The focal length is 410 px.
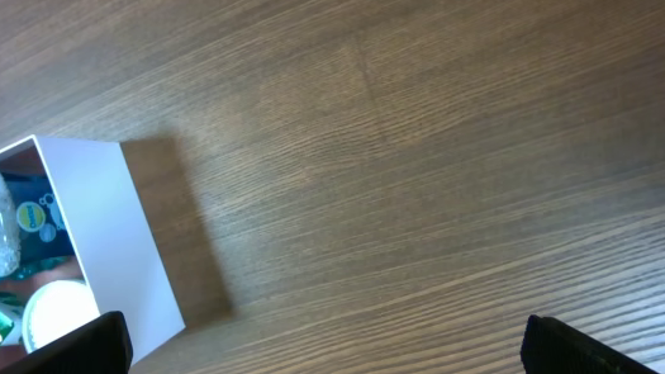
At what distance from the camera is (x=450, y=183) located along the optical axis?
0.340m

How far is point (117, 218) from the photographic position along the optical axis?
0.354 m

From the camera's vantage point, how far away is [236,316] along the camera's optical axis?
0.380m

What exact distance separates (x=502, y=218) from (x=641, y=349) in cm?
14.6

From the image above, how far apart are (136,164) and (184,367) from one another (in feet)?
0.651

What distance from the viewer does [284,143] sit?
365 mm

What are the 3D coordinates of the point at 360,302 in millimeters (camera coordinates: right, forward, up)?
(24, 358, -100)

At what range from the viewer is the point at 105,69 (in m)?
0.396

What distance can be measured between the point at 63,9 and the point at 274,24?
0.218 m

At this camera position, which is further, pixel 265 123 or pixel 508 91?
pixel 265 123

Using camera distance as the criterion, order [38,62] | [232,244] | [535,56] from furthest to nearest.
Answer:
[38,62], [232,244], [535,56]

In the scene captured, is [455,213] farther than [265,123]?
No

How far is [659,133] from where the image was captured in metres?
0.309

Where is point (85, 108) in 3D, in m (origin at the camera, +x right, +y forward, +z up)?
(-0.242, 0.401, 0.077)

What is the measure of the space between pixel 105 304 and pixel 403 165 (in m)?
0.256

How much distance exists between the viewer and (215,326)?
15.14 inches

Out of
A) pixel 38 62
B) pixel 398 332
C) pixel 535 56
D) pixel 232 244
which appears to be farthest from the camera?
pixel 38 62

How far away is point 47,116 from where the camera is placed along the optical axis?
410mm

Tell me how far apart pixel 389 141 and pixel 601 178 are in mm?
168

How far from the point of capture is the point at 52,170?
30.9 cm

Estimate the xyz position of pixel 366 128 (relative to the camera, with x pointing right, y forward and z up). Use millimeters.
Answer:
(29, 351, 50)

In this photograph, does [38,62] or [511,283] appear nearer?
[511,283]

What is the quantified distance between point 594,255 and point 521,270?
5.7cm
